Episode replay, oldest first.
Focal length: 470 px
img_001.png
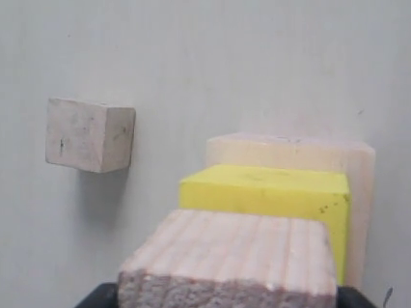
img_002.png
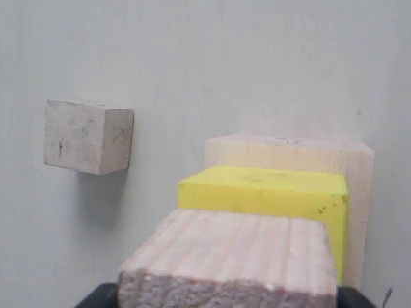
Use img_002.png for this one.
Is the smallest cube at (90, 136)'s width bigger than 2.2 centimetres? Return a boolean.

true

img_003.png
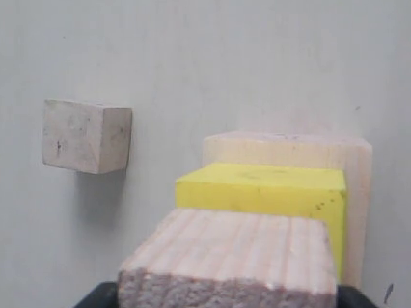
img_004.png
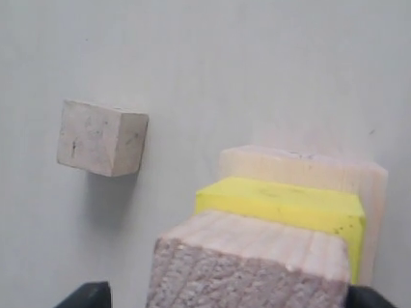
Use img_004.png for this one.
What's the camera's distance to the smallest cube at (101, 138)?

~28.6 centimetres

